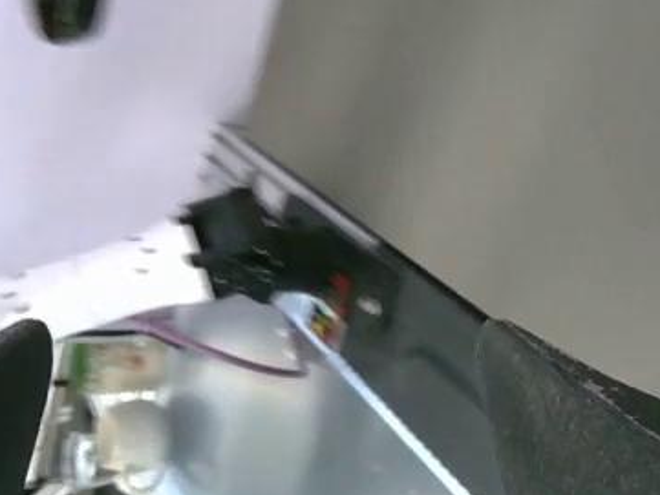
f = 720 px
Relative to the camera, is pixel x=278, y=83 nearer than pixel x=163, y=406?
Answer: yep
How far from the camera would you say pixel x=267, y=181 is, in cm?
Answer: 81 cm from the camera.
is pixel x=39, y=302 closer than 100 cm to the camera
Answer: yep
